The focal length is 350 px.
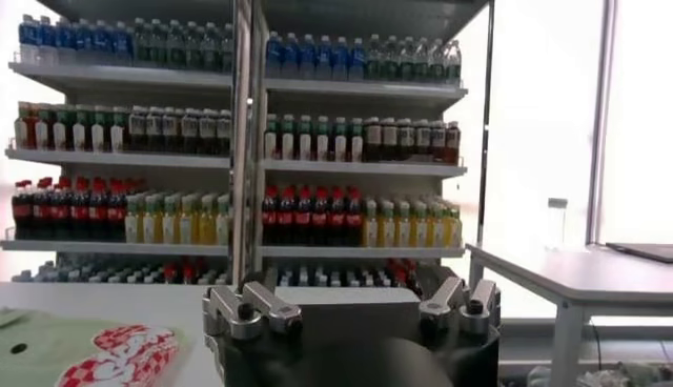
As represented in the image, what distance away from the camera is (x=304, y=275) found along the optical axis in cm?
149.2

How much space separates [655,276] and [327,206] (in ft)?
3.53

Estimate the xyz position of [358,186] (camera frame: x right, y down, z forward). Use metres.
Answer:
(0.088, -0.055, 1.786)

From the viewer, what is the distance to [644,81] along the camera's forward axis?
7.041 ft

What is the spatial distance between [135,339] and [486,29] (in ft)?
7.04

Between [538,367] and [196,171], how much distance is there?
1685 mm

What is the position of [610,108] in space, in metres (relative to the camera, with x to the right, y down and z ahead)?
(1.649, -0.542, 2.116)

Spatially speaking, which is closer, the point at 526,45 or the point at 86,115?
the point at 86,115

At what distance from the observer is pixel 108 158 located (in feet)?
4.50

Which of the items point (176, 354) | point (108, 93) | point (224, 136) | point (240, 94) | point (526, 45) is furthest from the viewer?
point (526, 45)

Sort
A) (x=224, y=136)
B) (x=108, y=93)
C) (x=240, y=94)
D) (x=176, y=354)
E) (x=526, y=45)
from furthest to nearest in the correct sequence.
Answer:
(x=526, y=45) → (x=108, y=93) → (x=224, y=136) → (x=240, y=94) → (x=176, y=354)

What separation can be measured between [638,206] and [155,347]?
9.065 ft

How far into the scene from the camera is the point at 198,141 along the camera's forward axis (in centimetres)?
144.2

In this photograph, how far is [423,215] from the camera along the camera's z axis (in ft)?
4.88

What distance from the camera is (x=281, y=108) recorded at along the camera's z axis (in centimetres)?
171.1

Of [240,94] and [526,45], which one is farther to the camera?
[526,45]

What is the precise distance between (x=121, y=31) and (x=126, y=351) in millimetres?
1469

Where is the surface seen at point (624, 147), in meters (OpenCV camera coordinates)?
(1.771, -0.311, 2.163)

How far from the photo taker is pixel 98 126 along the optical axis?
4.551ft

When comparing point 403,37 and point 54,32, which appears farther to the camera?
point 403,37

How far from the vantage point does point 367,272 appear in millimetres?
1592

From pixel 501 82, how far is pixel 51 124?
2.24 meters

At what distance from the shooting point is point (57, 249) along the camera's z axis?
53.57 inches
